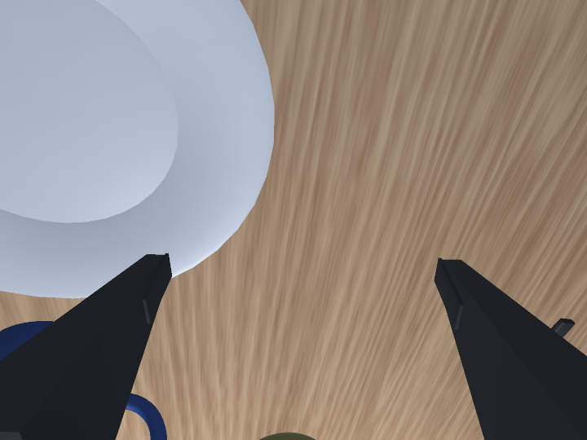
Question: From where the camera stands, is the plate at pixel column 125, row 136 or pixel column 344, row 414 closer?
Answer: the plate at pixel column 125, row 136

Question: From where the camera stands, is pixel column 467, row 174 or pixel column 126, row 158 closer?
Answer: pixel column 126, row 158

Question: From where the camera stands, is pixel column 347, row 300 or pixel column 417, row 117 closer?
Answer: pixel column 417, row 117

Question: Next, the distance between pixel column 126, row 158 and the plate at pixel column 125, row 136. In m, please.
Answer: 0.011 metres

